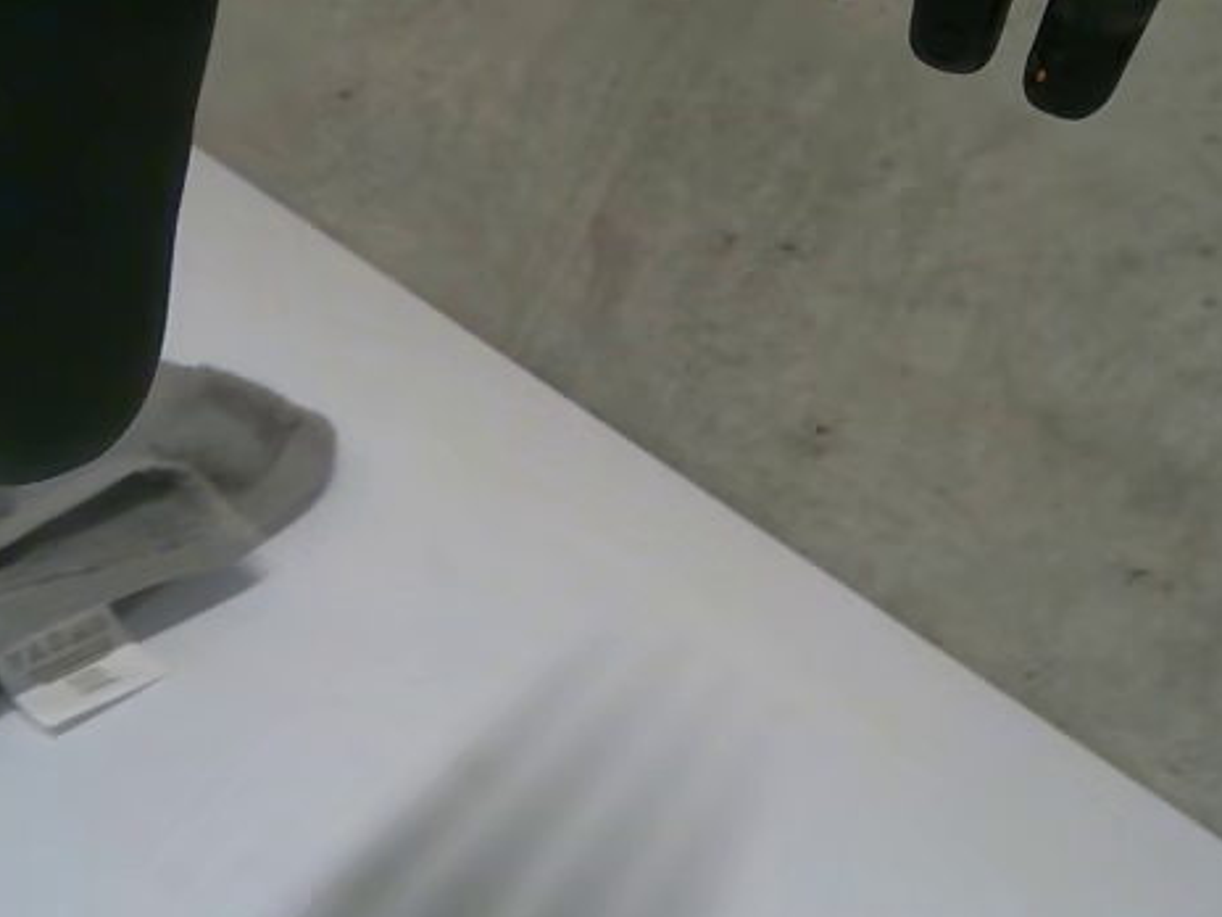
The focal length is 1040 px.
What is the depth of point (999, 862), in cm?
46.9
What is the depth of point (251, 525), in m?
0.396
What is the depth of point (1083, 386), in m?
0.601
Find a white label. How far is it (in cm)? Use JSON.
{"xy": [77, 662], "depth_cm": 32.9}
